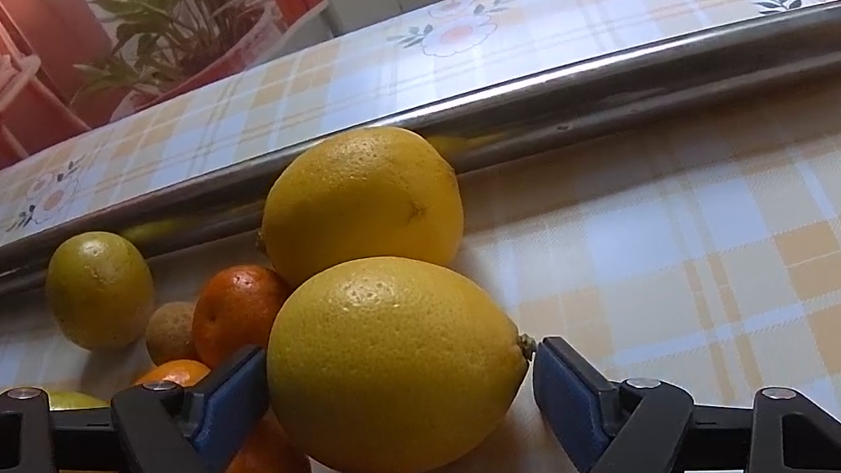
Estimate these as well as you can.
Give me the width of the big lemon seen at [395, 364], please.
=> Approximately 5.0 cm.
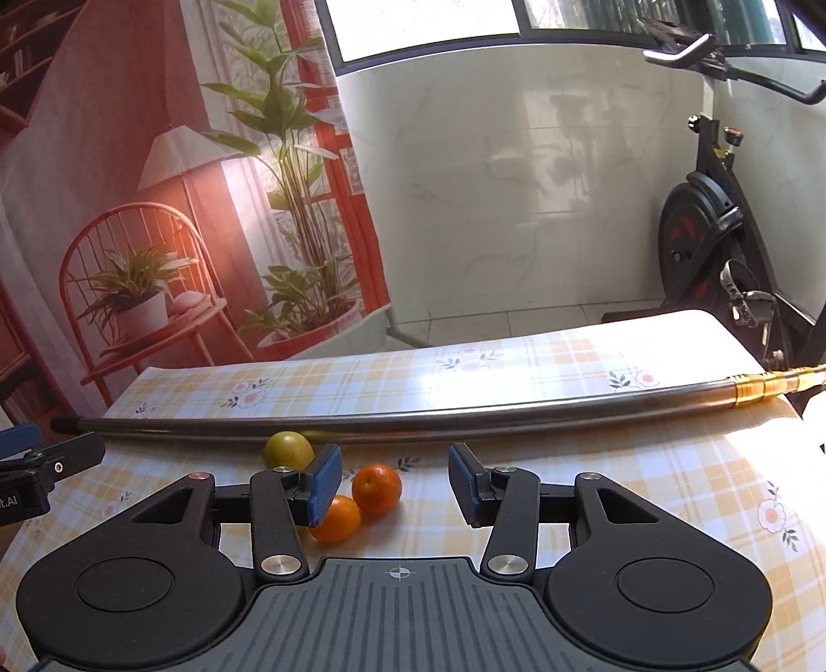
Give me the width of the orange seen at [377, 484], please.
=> Approximately 3.8 cm.
